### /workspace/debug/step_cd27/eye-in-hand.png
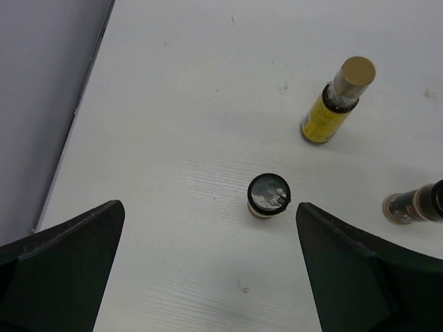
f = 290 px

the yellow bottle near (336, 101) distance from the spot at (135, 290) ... 31.7 cm
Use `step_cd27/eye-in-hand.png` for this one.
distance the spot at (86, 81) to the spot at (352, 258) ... 46.7 cm
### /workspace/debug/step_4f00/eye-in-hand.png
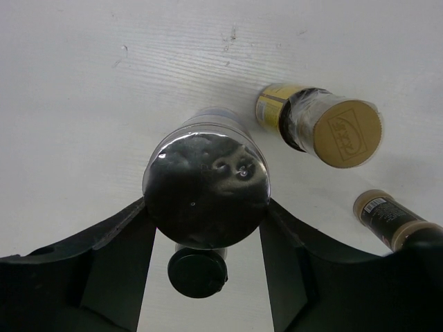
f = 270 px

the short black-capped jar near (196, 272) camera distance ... 17.9 cm
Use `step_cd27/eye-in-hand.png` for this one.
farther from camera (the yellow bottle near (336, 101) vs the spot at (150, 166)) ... The spot at (150, 166)
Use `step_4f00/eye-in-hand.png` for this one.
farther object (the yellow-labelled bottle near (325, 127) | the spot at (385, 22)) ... The spot at (385, 22)
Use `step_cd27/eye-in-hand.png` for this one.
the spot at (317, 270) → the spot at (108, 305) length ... 32.7 cm
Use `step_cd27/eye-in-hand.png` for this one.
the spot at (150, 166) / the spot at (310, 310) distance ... 27.0 cm
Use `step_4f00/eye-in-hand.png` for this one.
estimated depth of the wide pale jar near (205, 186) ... 11.6 cm
